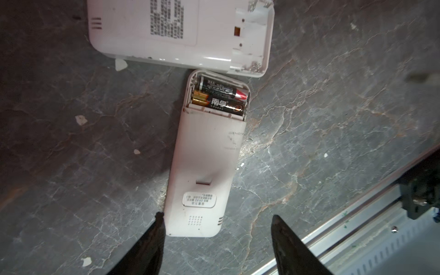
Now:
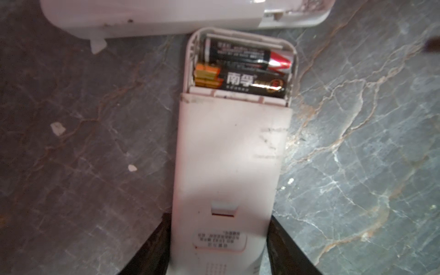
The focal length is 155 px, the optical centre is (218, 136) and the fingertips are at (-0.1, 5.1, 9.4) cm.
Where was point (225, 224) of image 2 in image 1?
[204, 190]
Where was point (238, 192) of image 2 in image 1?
[213, 169]
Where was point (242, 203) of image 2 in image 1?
[215, 176]
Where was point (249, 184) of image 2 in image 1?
[220, 165]
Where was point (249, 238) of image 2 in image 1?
[218, 198]
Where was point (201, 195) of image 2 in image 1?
[188, 169]
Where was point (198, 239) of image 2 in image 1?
[185, 199]
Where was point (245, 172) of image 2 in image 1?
[218, 157]
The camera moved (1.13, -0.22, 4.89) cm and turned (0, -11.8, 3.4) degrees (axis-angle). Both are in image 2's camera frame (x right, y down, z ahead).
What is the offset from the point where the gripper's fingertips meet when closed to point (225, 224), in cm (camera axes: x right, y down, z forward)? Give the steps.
Match in image 1: (204, 190)
Lens distortion: small
Corrected for the turn = (204, 190) rotated by (0, 11.8, -3.4) degrees = (239, 190)
Parallax in y = 190 - 224 = -34 px
Pixels from centre = 190 - 136 = 54 px
Depth = (focal length * move down - pixels from centre * move ahead) / parallax = (155 * (-0.22) - 54 * 4.89) / (-34) = (-34.1 - 264.06) / (-34) = -298.16 / (-34) = 8.8 cm
Right of the camera ~ 0.4 cm
Down from the camera ~ 4.7 cm
Offset = (right, down, depth) - fingertips = (0.4, 4.7, 8.8) - (-0.1, 5.1, 9.4) = (0.5, -0.4, -0.6) cm
Between the fingers? yes
